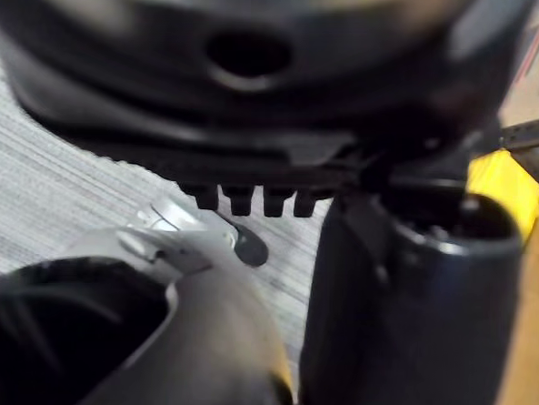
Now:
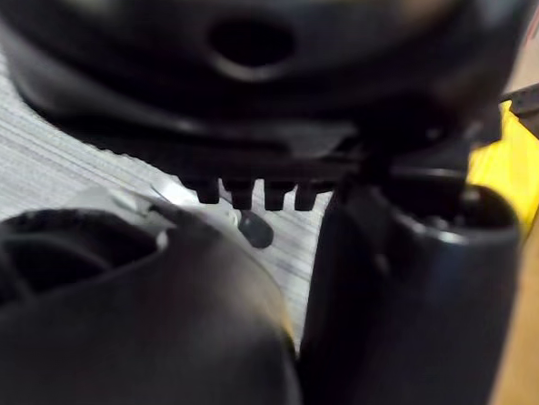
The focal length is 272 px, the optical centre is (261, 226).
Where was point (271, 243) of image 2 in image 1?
[266, 261]
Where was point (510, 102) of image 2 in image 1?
[503, 139]
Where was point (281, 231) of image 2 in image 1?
[276, 249]
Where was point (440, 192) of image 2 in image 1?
on the gripper
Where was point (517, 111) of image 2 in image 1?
[510, 146]
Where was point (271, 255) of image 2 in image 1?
[265, 273]
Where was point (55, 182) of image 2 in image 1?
[53, 191]
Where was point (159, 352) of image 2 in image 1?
out of view
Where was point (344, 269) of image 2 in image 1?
on the gripper
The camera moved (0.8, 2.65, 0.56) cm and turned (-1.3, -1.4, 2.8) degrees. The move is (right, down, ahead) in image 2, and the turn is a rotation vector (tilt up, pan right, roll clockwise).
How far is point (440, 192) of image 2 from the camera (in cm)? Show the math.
In image 1: it moves with the camera, so can't triangulate
Estimated depth: about 5.0 cm
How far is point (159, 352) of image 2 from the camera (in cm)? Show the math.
In image 1: out of view, so can't triangulate
Estimated depth: about 5.5 cm
